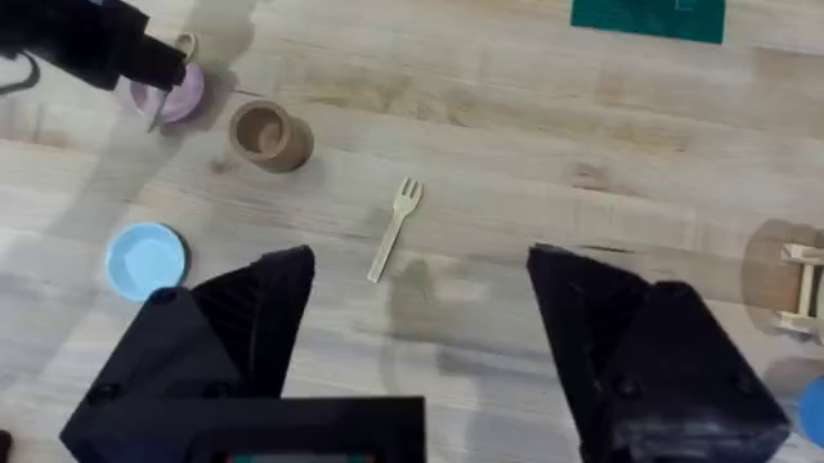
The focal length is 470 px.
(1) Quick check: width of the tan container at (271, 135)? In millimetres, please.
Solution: 56 millimetres.
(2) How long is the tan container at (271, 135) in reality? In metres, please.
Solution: 0.079 metres.
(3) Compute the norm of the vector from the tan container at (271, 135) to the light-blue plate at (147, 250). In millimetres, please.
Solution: 172 millimetres.
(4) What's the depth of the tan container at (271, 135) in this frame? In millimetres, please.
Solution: 471 millimetres.
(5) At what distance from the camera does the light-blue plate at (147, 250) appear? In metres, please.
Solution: 0.478 metres.
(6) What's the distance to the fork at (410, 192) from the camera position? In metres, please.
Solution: 0.483 metres.
